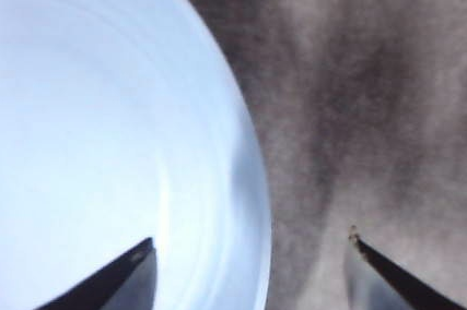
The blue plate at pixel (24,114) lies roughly 111 mm from the fingertips.
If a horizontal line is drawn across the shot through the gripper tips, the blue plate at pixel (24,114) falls above it.
